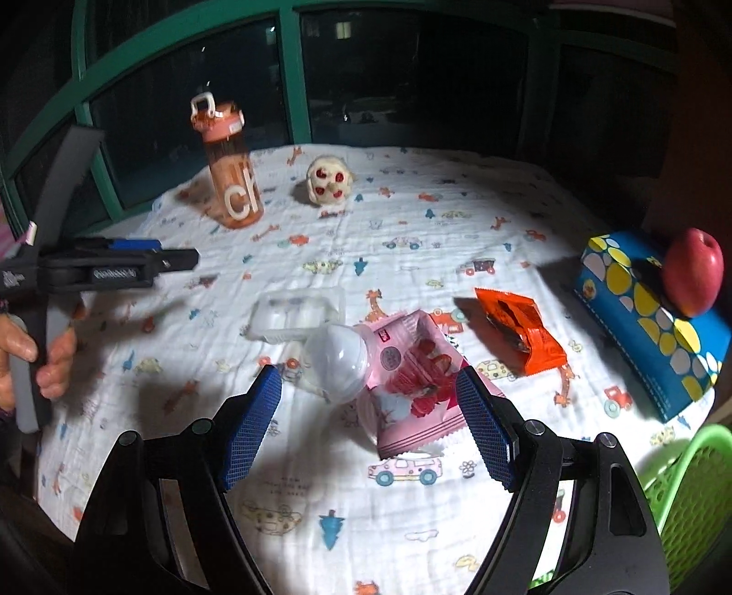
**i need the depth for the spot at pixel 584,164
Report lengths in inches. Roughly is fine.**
Approximately 19 inches.

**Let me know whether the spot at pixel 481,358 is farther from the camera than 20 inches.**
no

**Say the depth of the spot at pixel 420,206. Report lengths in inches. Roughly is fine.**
The camera is 18 inches from the spot at pixel 420,206.

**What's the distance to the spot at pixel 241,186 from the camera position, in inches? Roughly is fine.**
Roughly 16 inches.

